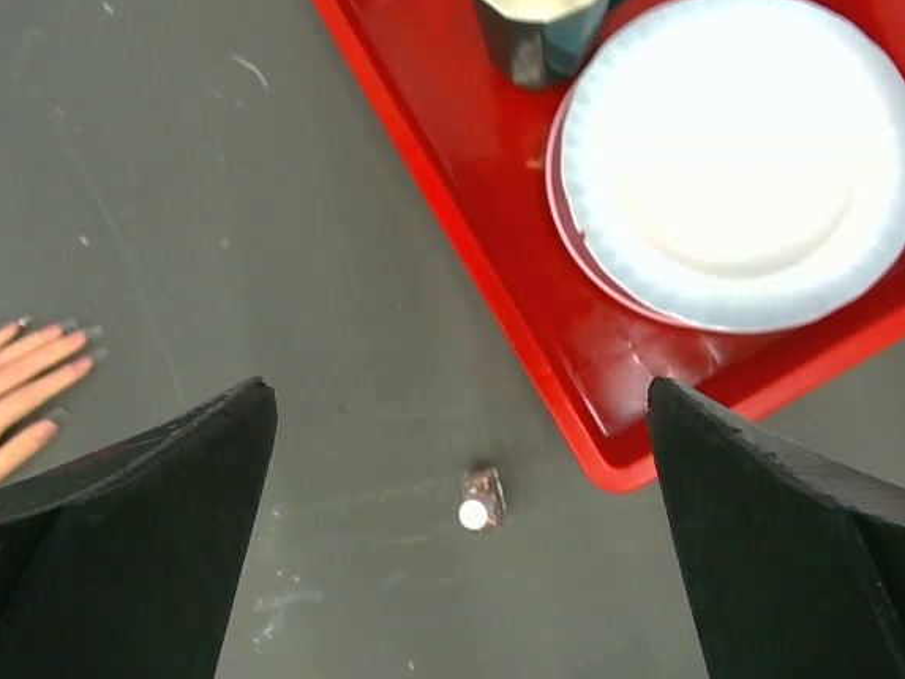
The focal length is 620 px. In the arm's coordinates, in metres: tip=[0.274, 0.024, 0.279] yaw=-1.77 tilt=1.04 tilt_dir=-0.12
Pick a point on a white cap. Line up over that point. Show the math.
White cap: pixel (474, 517)
Spot straight below the gripper: (521, 401)
Gap right in the image: about -0.023 m
Gap up in the image: about -0.064 m
Image right, in the arm's axes = (cos(yaw), sin(yaw)) = (cos(-1.77), sin(-1.77)) = (-0.198, -0.980)
Image up, in the arm's axes = (-sin(yaw), cos(yaw)) = (0.980, -0.198)
Move = gap right * image right + gap up * image up = -0.023 * (-0.198, -0.980) + (-0.064) * (0.980, -0.198) = (-0.058, 0.035) m
Goal = tip + move = (0.274, 0.024) + (-0.058, 0.035) = (0.216, 0.059) m
Distance to move = sqrt((-0.058)^2 + 0.035^2) = 0.068 m
Already lined up (within 0.02 m)? 0.068 >= 0.02, so no
